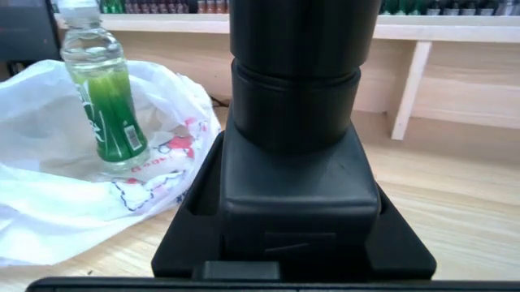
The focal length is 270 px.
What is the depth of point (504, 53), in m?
0.40
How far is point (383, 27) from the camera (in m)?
0.36
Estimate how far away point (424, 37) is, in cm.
34.8
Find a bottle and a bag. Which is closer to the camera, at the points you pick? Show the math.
Bottle: at (101, 96), depth ≈ 32.4 cm
Bag: at (49, 202), depth ≈ 27.7 cm
Compare the depths: 27.7 < 32.4
Closer to the camera: bag
